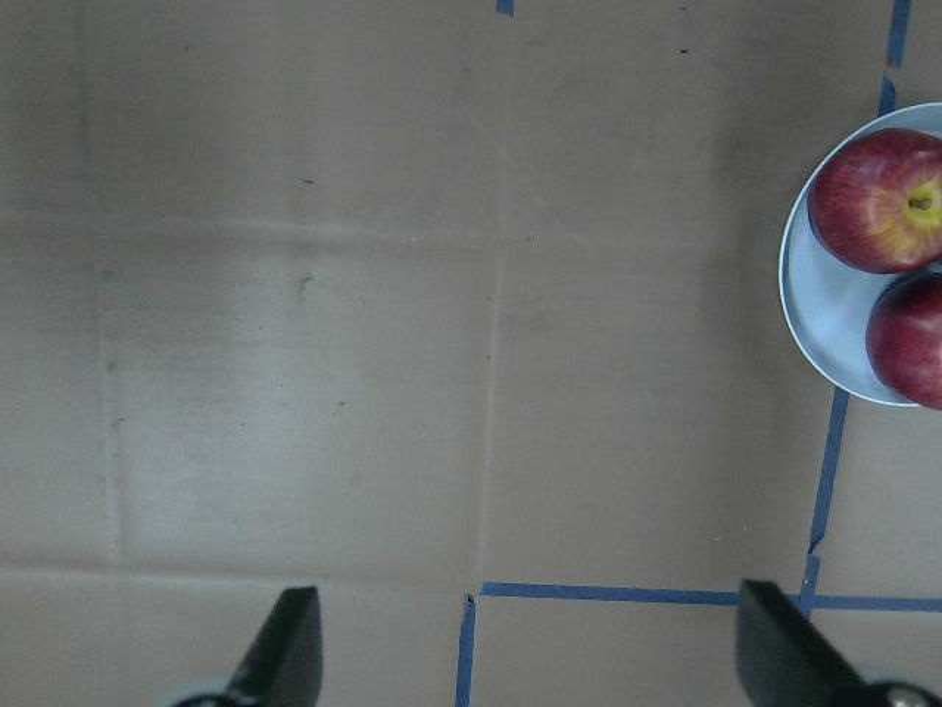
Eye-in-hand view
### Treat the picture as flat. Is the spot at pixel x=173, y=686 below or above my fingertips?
Below.

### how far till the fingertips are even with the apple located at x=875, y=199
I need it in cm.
21.0 centimetres.

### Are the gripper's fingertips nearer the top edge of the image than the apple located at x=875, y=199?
No.

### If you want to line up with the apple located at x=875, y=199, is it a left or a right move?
Right.

